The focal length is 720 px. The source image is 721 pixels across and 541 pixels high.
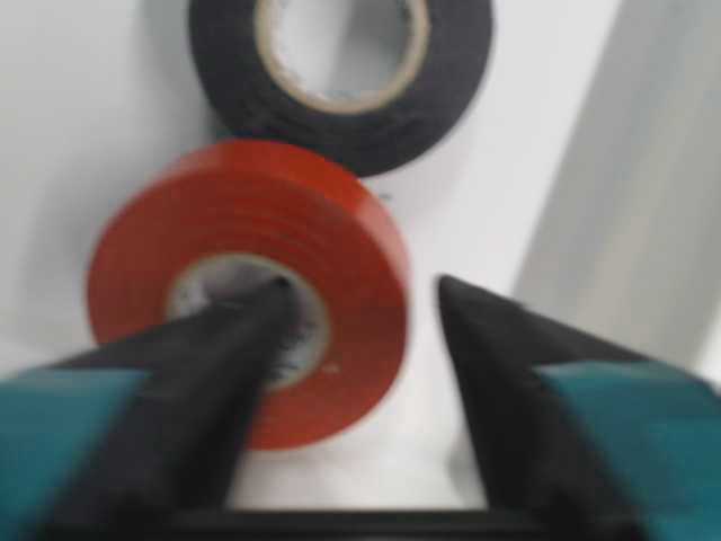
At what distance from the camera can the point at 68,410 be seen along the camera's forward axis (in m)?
0.092

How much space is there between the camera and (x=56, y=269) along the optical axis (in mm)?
188

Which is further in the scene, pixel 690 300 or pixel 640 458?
pixel 690 300

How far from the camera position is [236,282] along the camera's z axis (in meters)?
0.153

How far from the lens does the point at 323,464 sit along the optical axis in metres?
0.193

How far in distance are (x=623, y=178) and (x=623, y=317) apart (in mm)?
35

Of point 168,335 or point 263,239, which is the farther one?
point 263,239

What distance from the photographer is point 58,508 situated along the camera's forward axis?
0.286ft

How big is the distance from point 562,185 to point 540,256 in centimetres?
1.9

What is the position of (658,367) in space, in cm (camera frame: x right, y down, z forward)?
(4.3, 1.4, 10.0)

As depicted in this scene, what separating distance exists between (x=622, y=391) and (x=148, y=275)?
0.317ft

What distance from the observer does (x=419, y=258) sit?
0.187 m

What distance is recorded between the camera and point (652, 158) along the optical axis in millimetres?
172

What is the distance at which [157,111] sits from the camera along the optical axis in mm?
179

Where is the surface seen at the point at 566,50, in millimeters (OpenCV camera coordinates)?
(54, -53, 176)

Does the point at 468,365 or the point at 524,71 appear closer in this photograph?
the point at 468,365

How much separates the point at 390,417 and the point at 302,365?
0.047 metres

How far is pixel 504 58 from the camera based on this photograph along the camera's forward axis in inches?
6.95

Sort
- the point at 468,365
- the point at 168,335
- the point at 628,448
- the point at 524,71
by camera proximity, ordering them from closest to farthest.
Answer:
the point at 628,448 → the point at 168,335 → the point at 468,365 → the point at 524,71

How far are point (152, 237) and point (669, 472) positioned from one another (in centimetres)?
10.3

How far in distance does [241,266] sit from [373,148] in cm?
4.0

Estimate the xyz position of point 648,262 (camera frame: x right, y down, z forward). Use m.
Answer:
(0.070, -0.001, 0.168)

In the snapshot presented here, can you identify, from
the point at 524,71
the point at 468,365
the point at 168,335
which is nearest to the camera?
the point at 168,335
